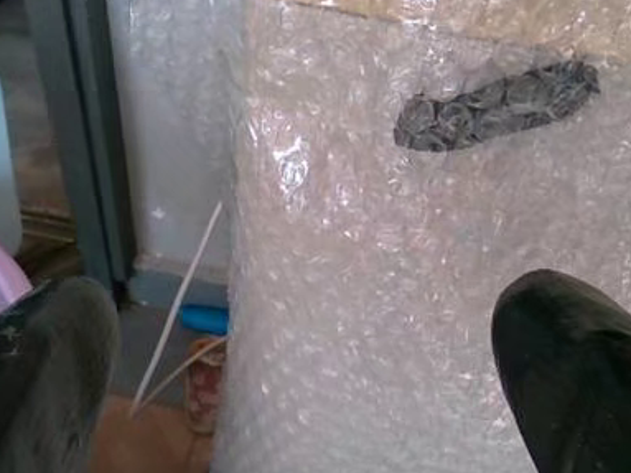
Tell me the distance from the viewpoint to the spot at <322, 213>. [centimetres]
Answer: Looks like 23.0 centimetres.
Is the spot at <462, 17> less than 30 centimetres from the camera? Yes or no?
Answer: yes
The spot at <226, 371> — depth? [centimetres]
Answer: 34.1 centimetres.
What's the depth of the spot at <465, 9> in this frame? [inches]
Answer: 7.4 inches or so.
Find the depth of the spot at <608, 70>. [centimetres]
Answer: 18.7 centimetres, roughly.
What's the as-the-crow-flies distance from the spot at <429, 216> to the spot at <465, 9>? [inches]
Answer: I'd say 2.5 inches.
